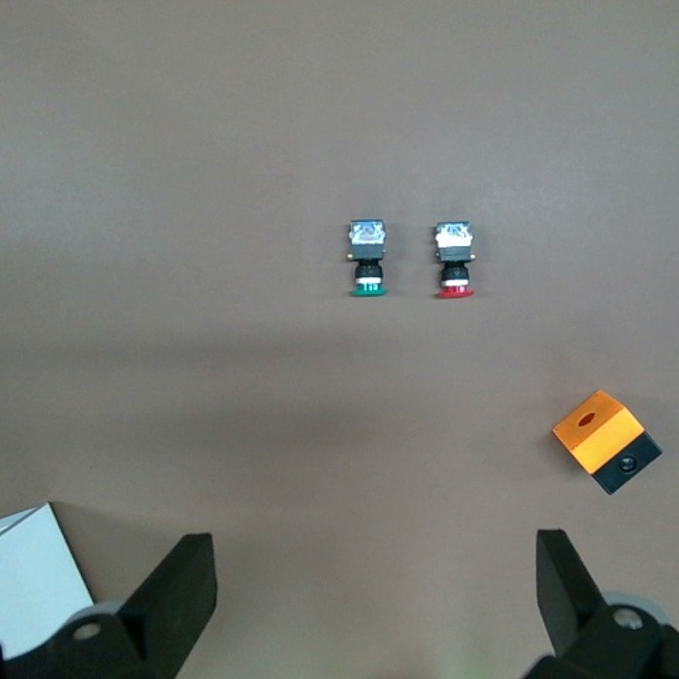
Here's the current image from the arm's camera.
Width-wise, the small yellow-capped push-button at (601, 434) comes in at 0.091 m.
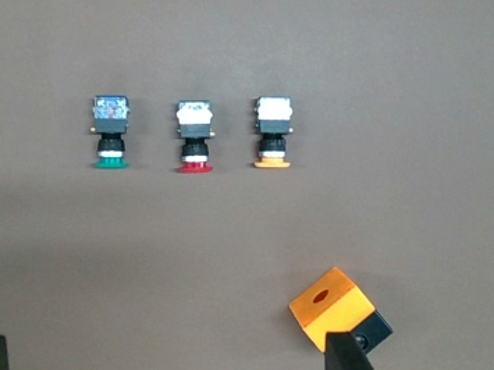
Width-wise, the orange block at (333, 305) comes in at 0.070 m.
